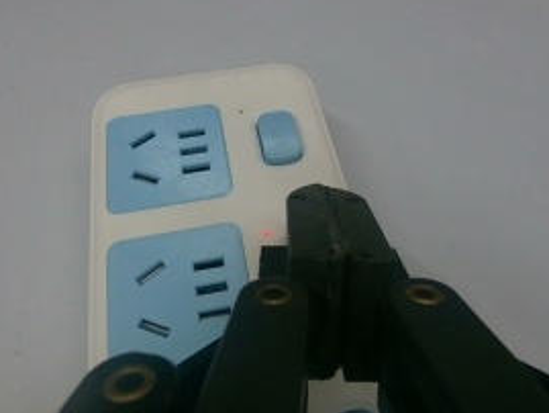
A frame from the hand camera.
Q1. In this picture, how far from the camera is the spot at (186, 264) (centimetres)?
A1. 11.1cm.

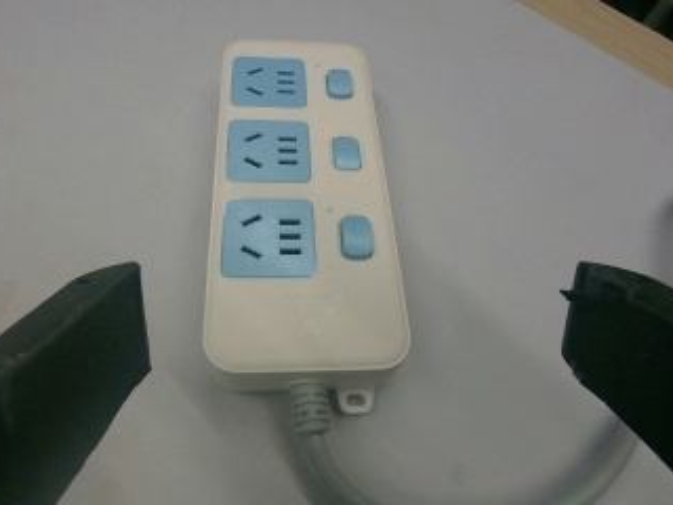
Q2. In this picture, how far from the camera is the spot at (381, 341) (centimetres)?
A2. 15.6cm.

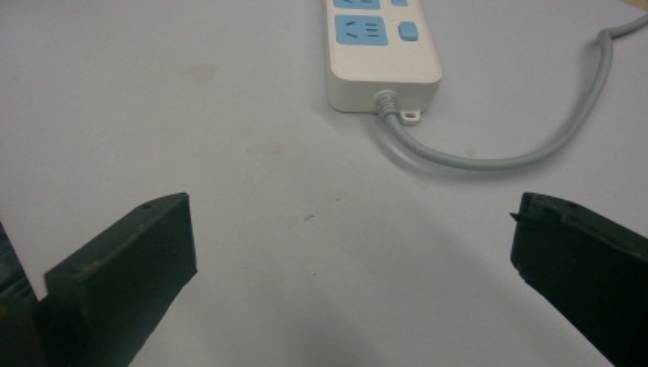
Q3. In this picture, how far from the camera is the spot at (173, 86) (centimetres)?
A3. 22.8cm.

